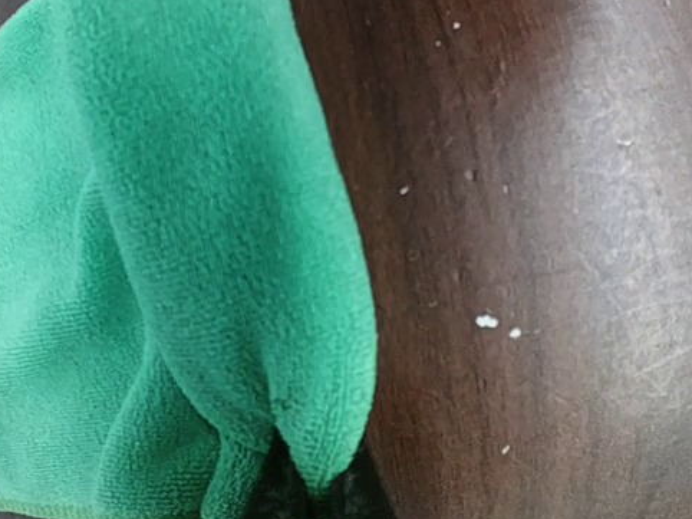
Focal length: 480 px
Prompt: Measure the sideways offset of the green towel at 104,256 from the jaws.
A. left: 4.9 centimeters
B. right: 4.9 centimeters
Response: A

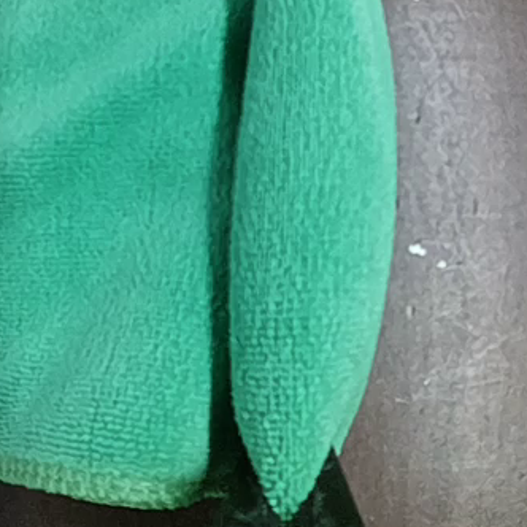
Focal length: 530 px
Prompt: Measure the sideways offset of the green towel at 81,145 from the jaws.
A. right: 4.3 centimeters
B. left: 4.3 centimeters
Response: B

